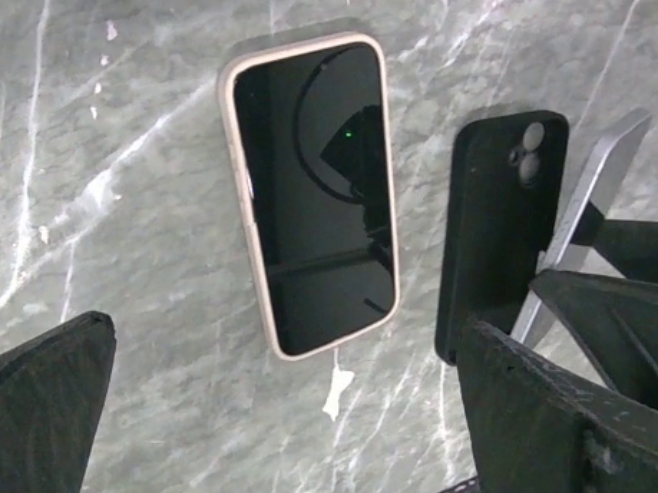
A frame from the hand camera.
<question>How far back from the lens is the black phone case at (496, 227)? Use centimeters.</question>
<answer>About 35.6 centimeters</answer>
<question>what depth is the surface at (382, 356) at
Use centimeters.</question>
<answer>About 36.3 centimeters</answer>
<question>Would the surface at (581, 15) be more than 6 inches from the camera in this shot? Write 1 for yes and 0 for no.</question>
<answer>1</answer>
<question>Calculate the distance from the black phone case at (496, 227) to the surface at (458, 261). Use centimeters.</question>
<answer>About 3.0 centimeters</answer>
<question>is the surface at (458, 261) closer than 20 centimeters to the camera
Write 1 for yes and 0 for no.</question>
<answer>0</answer>
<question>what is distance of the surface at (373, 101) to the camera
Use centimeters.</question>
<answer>About 27.9 centimeters</answer>
